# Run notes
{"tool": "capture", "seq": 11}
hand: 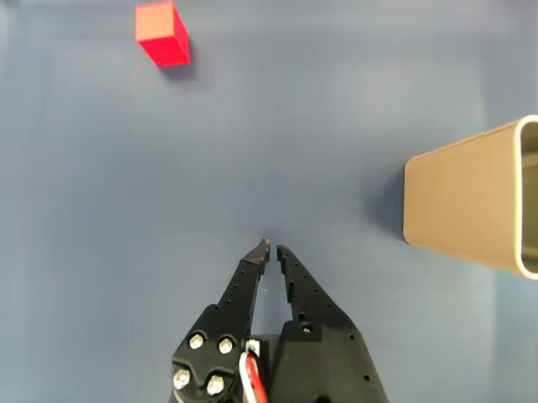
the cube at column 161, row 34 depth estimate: 14 centimetres.
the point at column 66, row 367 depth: 17 centimetres.
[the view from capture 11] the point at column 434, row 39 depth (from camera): 16 centimetres.
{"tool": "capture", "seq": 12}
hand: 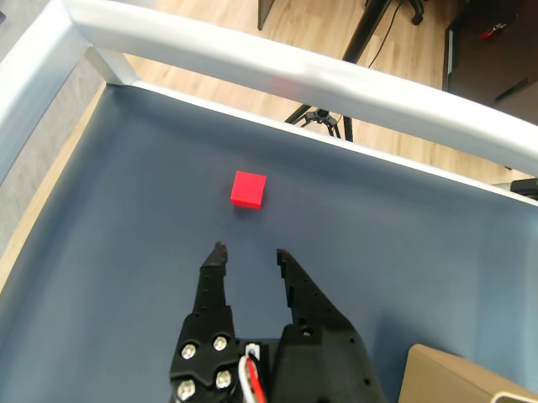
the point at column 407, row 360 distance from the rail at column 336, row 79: 27 centimetres.
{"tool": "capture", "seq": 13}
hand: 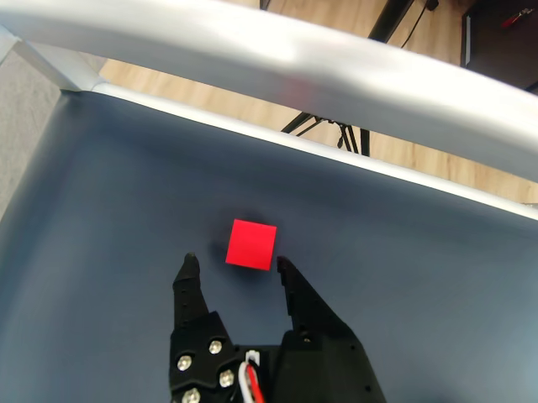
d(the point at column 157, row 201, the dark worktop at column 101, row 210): 4 centimetres.
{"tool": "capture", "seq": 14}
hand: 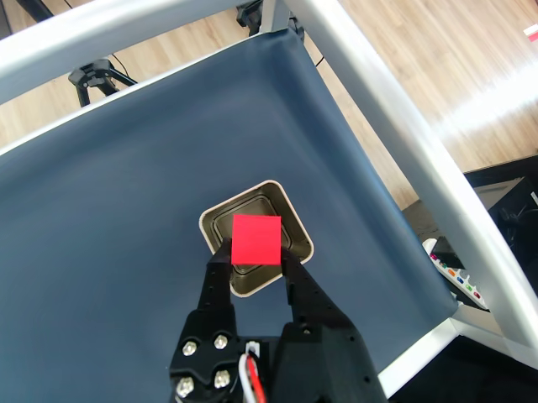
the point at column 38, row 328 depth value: 21 centimetres.
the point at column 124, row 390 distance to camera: 21 centimetres.
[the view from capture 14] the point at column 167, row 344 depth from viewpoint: 22 centimetres.
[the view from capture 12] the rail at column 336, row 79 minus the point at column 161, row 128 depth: -9 centimetres.
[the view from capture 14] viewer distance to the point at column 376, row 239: 25 centimetres.
